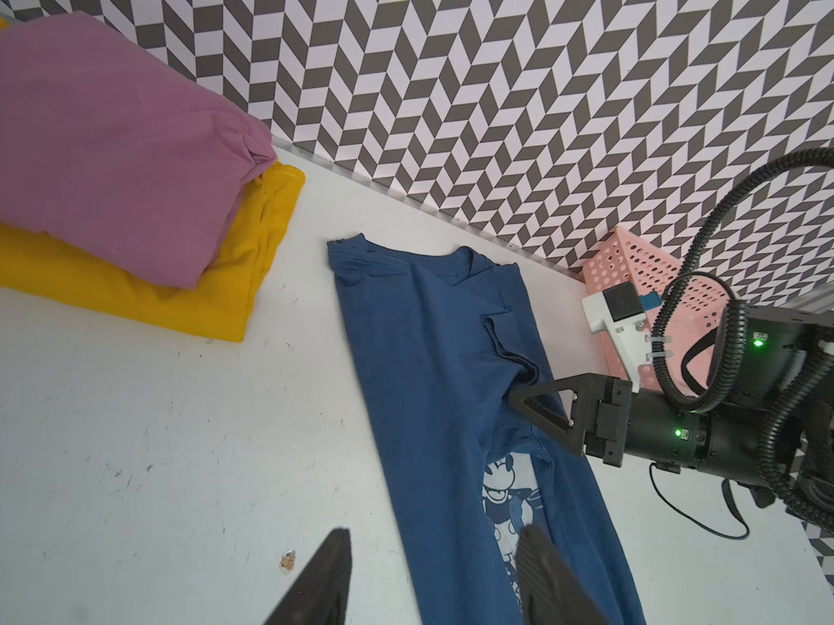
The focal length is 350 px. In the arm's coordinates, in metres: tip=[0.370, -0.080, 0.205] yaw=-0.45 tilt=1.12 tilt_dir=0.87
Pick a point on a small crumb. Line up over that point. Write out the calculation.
Small crumb: at (287, 560)
Going straight down, the gripper lands at: (280, 557)
Error right in the image: about 0.005 m
Error up in the image: about -0.002 m
Image right, in the arm's axes = (cos(yaw), sin(yaw)) = (cos(-0.45), sin(-0.45)) = (0.900, -0.435)
Image up, in the arm's axes = (-sin(yaw), cos(yaw)) = (0.435, 0.900)
Move = error right * image right + error up * image up = 0.005 * (0.900, -0.435) + (-0.002) * (0.435, 0.900) = (0.004, -0.004) m
Goal = tip + move = (0.370, -0.080) + (0.004, -0.004) = (0.374, -0.084) m
Length of the move = sqrt(0.004^2 + (-0.004)^2) = 0.006 m
Lined up before moving (within 0.02 m)? 0.006 < 0.02, so yes
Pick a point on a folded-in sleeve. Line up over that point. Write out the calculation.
Folded-in sleeve: at (510, 347)
Going straight down, the gripper lands at: (280, 557)
Error right in the image: about 0.225 m
Error up in the image: about 0.205 m
Image right, in the arm's axes = (cos(yaw), sin(yaw)) = (cos(-0.45), sin(-0.45)) = (0.900, -0.435)
Image up, in the arm's axes = (-sin(yaw), cos(yaw)) = (0.435, 0.900)
Move = error right * image right + error up * image up = 0.225 * (0.900, -0.435) + 0.205 * (0.435, 0.900) = (0.292, 0.087) m
Goal = tip + move = (0.370, -0.080) + (0.292, 0.087) = (0.662, 0.007) m
Length of the move = sqrt(0.292^2 + 0.087^2) = 0.305 m
Lined up before moving (within 0.02 m)? 0.305 >= 0.02, so no
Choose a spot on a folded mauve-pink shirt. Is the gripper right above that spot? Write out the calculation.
Folded mauve-pink shirt: at (65, 141)
Going straight down, the gripper lands at: (280, 557)
Error right in the image: about -0.191 m
Error up in the image: about 0.212 m
Image right, in the arm's axes = (cos(yaw), sin(yaw)) = (cos(-0.45), sin(-0.45)) = (0.900, -0.435)
Image up, in the arm's axes = (-sin(yaw), cos(yaw)) = (0.435, 0.900)
Move = error right * image right + error up * image up = -0.191 * (0.900, -0.435) + 0.212 * (0.435, 0.900) = (-0.080, 0.274) m
Goal = tip + move = (0.370, -0.080) + (-0.080, 0.274) = (0.290, 0.194) m
Length of the move = sqrt((-0.080)^2 + 0.274^2) = 0.285 m
Lined up (within 0.02 m)? 0.285 >= 0.02, so no
